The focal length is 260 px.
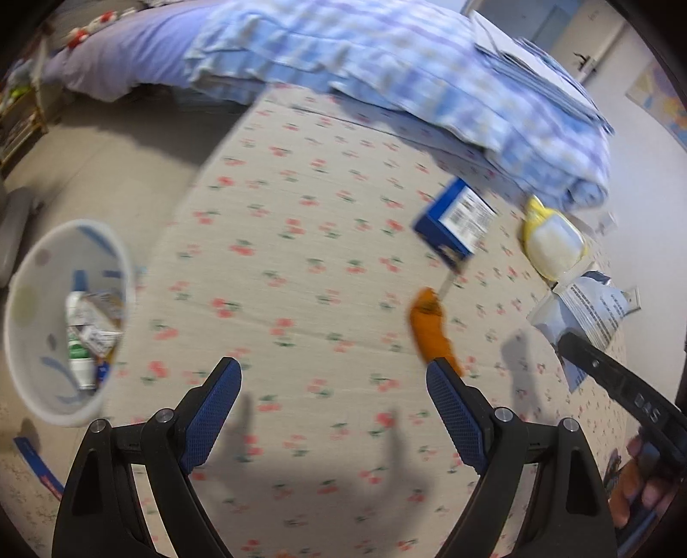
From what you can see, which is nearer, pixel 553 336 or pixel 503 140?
pixel 553 336

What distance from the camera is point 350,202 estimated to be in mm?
230

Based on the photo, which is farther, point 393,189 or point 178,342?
point 393,189

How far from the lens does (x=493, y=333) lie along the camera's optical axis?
21.8 cm

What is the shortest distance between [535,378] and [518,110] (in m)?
0.323

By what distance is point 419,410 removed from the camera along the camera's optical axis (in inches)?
6.89

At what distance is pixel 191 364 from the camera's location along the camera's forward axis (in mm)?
149

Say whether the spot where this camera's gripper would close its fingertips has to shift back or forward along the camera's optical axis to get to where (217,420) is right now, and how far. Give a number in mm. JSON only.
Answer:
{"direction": "back", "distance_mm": 49}

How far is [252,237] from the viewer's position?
0.636 feet

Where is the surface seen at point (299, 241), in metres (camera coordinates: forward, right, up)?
(0.202, -0.029, 0.038)

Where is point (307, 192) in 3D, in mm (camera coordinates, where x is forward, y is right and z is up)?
(222, -26, 86)

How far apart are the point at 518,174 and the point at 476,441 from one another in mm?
376

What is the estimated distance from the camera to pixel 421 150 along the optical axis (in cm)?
29.4

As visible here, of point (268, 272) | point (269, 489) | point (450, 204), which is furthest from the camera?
point (450, 204)

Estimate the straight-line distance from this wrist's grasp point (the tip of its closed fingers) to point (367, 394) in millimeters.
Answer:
60

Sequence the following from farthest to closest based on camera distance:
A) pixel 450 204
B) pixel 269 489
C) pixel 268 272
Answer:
pixel 450 204
pixel 268 272
pixel 269 489

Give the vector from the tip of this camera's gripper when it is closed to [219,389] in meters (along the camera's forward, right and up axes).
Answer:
(-0.044, -0.043, -0.002)

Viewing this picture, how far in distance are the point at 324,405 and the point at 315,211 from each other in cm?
15.3

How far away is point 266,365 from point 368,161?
225mm

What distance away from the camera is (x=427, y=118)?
261 mm

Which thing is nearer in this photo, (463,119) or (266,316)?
(266,316)

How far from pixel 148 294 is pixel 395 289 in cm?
19.1

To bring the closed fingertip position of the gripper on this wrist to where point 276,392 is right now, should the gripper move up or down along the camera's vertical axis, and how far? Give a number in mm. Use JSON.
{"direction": "down", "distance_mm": 31}

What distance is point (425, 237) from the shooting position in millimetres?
233

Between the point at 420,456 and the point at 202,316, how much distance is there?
0.187 m

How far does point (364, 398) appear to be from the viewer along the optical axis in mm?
170

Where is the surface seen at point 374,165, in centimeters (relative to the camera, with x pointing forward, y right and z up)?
(25.8, 4.1, 13.3)
